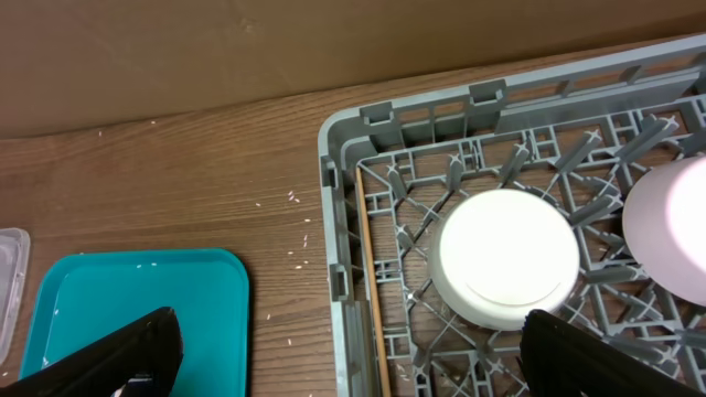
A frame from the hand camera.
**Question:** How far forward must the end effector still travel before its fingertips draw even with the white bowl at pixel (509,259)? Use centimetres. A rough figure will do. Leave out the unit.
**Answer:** 15

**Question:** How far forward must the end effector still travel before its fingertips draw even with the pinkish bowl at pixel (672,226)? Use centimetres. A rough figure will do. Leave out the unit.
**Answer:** 15

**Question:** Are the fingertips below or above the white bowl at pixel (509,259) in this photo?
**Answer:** below

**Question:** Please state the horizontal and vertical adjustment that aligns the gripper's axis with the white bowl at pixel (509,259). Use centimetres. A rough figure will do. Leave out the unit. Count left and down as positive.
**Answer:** (-12, 8)

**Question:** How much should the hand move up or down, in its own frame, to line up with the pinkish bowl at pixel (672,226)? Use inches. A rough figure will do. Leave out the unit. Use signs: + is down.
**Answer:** 2

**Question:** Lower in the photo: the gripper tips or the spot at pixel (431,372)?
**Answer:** the spot at pixel (431,372)

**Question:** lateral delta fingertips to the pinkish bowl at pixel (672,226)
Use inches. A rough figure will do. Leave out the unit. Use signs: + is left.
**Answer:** -9

